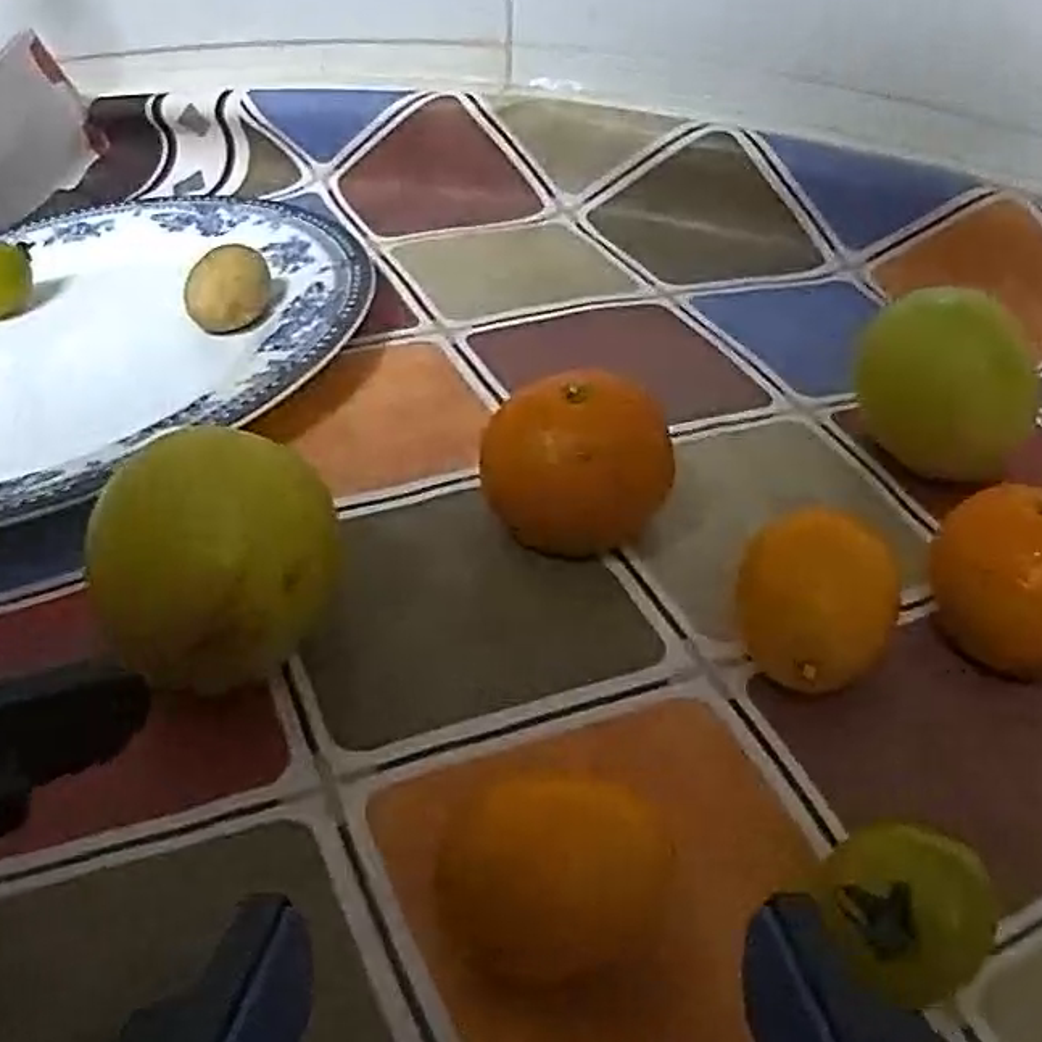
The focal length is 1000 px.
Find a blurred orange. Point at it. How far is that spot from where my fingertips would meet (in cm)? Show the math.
Where the fingertips would meet: pixel (535, 917), depth ~ 12.9 cm
Blurred orange: pixel (551, 876), depth ~ 13.5 cm
Ahead = object depth - fingertip depth = 13.5 - 12.9 = 0.6 cm
Right of the fingertips ~ 0.2 cm
Down from the fingertips ~ -0.4 cm
Distance = sqrt(ahead**2 + right**2 + down**2) = sqrt(0.6**2 + 0.2**2 + (-0.4)**2) = 0.7 cm
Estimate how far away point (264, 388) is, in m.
0.243
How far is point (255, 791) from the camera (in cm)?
17.3
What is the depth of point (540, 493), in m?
0.204
